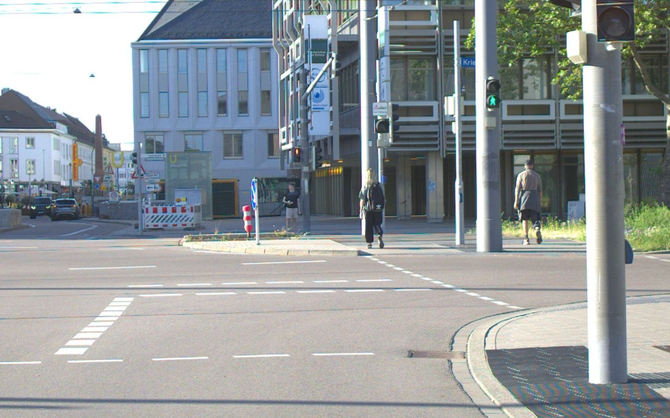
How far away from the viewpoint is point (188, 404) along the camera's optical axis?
10.5 metres

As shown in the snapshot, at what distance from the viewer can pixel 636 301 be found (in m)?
19.5

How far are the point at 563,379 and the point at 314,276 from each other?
1248 cm

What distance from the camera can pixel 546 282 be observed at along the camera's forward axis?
22964 millimetres

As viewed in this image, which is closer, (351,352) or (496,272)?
(351,352)

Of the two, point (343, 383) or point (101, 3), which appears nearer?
point (343, 383)

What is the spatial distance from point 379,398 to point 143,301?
9.17m

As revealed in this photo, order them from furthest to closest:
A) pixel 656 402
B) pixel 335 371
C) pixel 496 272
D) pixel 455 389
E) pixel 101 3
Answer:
pixel 101 3 > pixel 496 272 > pixel 335 371 > pixel 455 389 > pixel 656 402

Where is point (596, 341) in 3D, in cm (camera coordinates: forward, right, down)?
(1448, 241, 122)

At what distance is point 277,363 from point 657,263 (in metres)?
14.9

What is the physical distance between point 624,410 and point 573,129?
5700 centimetres

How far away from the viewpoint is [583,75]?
241 feet

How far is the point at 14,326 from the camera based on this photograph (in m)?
16.4

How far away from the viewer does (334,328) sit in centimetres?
1587

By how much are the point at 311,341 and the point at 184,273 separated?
10282 mm

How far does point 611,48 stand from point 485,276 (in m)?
40.8

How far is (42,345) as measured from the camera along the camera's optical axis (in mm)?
14392

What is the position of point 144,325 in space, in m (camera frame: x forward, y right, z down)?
(16.46, -2.01, 1.22)

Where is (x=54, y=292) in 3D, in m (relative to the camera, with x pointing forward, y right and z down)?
(21.18, -3.82, 1.12)

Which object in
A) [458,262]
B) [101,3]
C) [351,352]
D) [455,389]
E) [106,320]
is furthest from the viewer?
[101,3]

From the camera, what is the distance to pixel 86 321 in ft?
55.9

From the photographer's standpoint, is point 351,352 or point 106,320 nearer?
point 351,352

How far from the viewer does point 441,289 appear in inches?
850
